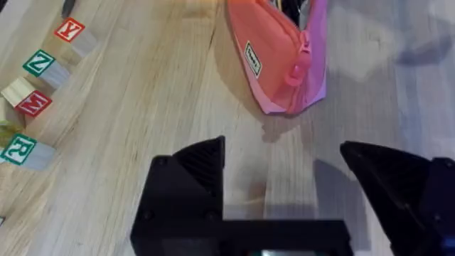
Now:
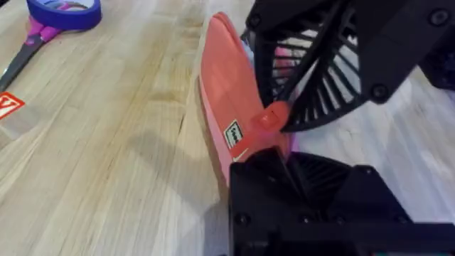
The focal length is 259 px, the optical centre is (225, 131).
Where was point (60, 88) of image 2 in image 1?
[109, 11]
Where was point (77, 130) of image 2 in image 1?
[127, 48]
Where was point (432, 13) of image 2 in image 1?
moved
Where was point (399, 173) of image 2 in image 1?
[424, 83]
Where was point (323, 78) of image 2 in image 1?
out of view
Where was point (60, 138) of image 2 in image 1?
[115, 55]
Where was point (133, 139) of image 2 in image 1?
[171, 55]
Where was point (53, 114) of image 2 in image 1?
[107, 35]
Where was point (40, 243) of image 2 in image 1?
[113, 131]
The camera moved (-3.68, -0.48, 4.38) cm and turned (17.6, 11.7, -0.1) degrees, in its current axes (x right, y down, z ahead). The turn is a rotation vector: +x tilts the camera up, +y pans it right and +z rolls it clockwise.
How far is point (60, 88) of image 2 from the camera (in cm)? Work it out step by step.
Same point in image 1: (109, 11)
Lens distortion: small
Corrected for the turn = (109, 11) rotated by (-17.6, -11.7, 0.1) degrees = (53, 90)
Shift in x = 53 - 60 = -7 px, too small to triangulate
Estimated depth: about 31.5 cm
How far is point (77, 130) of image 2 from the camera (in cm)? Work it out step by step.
Same point in image 1: (127, 48)
Lens distortion: small
Corrected for the turn = (127, 48) rotated by (-17.6, -11.7, 0.1) degrees = (68, 126)
Shift in x = 68 - 77 = -9 px, too small to triangulate
Estimated depth: about 28.2 cm
